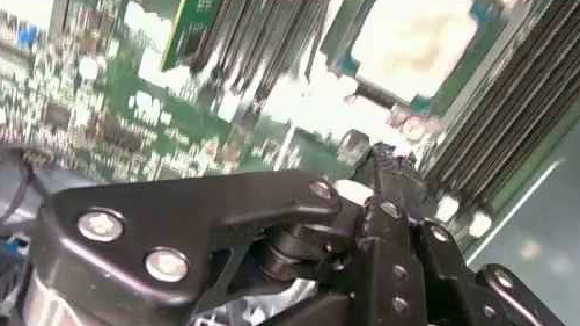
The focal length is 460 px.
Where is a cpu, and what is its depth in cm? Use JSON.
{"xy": [416, 27], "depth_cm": 19.2}
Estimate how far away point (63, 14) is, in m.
0.194
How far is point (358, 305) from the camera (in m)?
0.081
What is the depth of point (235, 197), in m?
0.095
